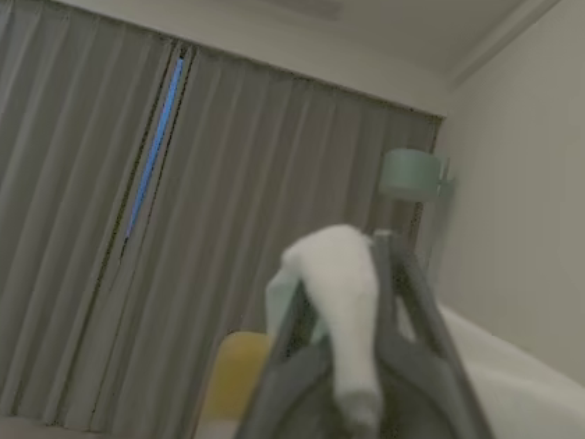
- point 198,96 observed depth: 366.8 centimeters
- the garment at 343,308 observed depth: 8.7 centimeters
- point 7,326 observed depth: 339.8 centimeters
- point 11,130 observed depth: 351.4 centimeters
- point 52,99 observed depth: 355.9 centimeters
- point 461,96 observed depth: 364.0 centimeters
